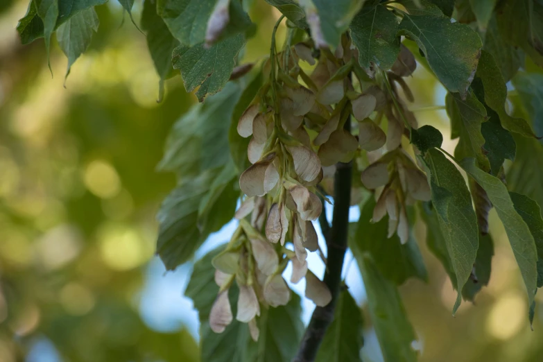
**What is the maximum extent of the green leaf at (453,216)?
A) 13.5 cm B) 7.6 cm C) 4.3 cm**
B

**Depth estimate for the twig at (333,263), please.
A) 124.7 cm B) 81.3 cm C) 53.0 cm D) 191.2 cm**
C

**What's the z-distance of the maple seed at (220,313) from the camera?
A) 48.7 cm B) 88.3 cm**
A

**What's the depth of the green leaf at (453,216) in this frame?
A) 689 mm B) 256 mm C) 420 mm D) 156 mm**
C

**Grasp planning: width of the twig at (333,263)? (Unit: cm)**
0.9 cm

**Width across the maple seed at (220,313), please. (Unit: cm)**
1.1 cm

